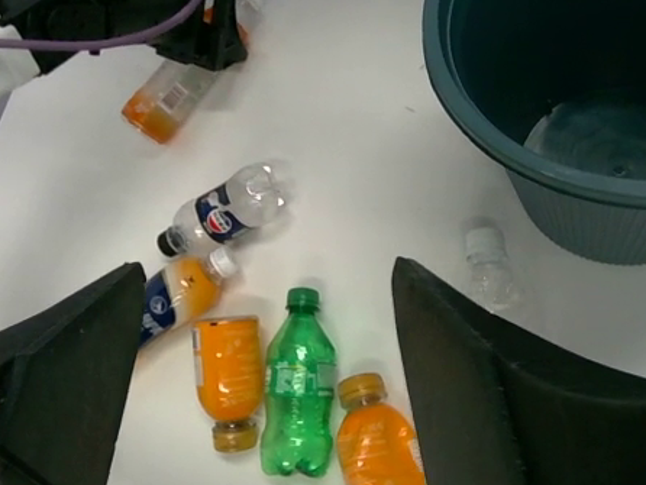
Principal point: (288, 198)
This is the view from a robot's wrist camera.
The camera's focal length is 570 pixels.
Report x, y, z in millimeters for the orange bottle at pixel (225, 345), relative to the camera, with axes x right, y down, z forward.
(-55, 129, 505)
